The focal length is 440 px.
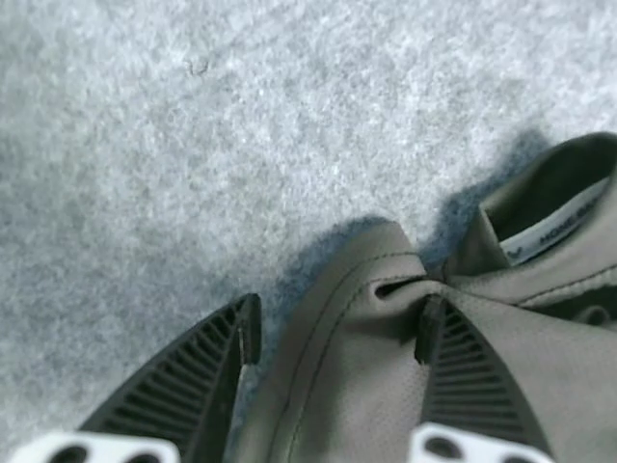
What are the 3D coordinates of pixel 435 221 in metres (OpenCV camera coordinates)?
(0.041, -0.002, 0.134)

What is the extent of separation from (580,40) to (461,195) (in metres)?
0.056

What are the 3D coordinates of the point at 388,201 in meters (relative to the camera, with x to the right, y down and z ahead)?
(0.026, -0.008, 0.132)

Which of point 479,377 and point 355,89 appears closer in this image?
point 479,377

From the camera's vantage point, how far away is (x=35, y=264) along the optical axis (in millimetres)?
129

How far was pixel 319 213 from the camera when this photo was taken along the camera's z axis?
0.131m

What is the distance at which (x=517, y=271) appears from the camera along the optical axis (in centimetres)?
11.8

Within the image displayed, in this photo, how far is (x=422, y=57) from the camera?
0.125 m

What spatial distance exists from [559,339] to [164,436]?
99 millimetres

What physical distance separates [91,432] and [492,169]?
0.398ft

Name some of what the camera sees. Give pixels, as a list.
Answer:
- olive-grey shirt (376, 416)

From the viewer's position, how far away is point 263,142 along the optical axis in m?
0.126

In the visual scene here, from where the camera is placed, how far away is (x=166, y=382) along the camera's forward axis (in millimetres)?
91

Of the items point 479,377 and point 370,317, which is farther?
point 370,317

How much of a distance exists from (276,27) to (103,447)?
10.6 cm

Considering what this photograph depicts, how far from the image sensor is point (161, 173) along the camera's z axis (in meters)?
0.126

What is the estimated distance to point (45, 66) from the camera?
0.119 metres
